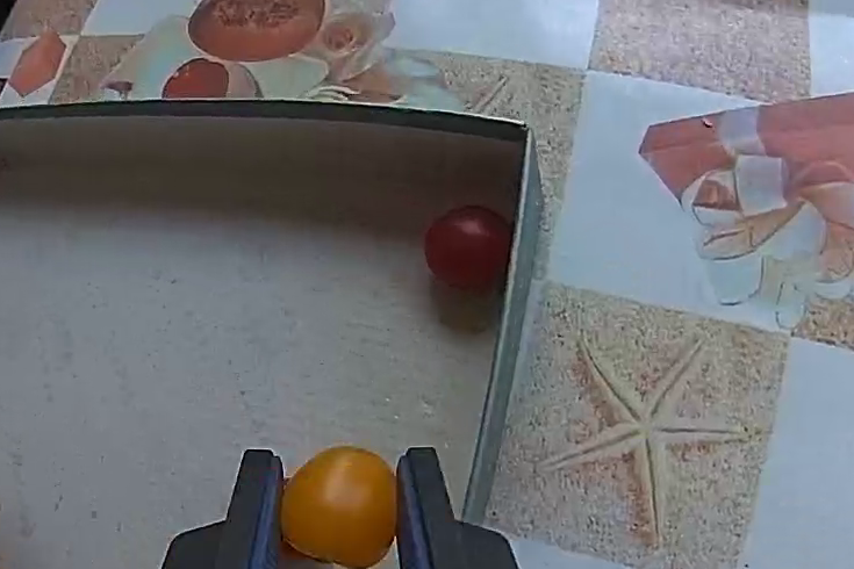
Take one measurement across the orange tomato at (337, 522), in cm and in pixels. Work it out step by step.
Real size ≈ 2.1 cm
Opposite edges: (328, 563), (354, 448)
Size in pixels = √((354 − 328)² + (563 − 448)²) = 118 px
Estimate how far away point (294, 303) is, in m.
0.195
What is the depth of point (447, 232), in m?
0.169
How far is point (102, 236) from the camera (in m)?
0.226
